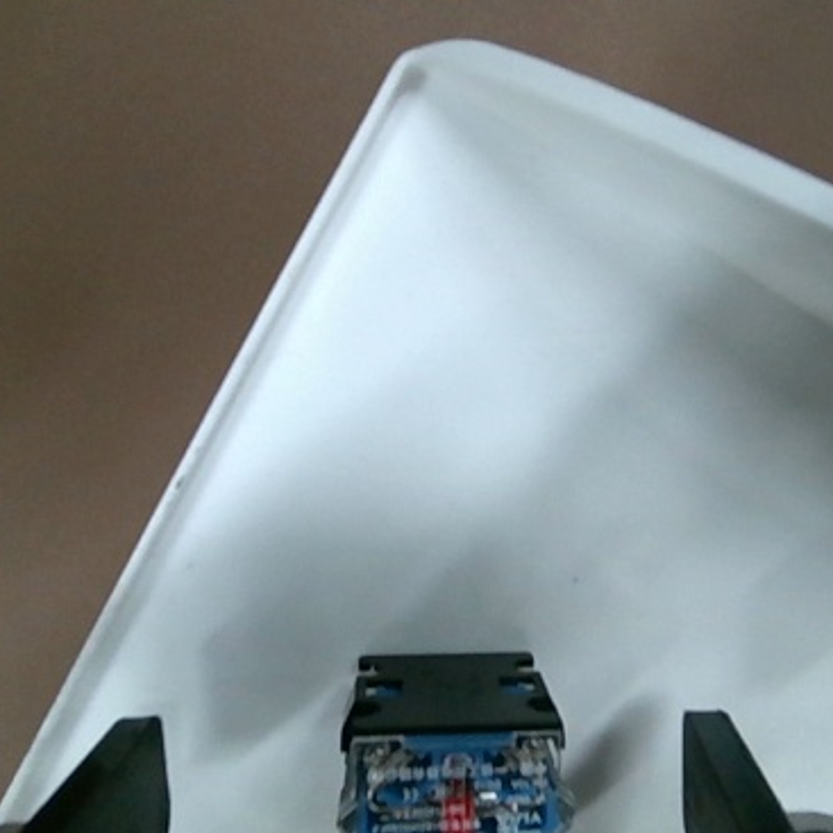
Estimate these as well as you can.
<question>Gripper needs to face the wide white tray drawer at (707, 452). What's the shift across and up/down?</question>
<answer>right by 5.2 centimetres / up by 5.1 centimetres</answer>
<question>Tell me the distance between the camera and the wide white tray drawer at (707, 452).</question>
<answer>16.3 centimetres</answer>
